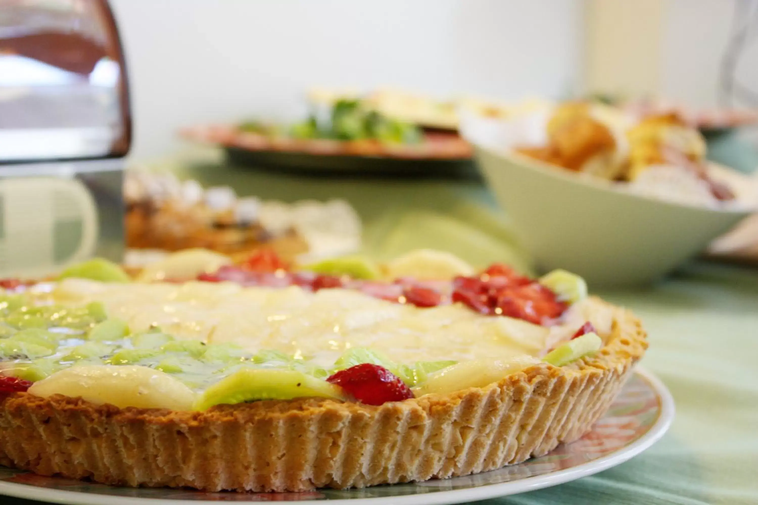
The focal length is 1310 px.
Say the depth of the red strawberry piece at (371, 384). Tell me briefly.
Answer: Roughly 45.2 centimeters.
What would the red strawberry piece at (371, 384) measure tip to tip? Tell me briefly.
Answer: It's 2.9 centimeters long.
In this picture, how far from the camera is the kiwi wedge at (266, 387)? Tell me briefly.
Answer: I'd estimate 44.5 centimeters.
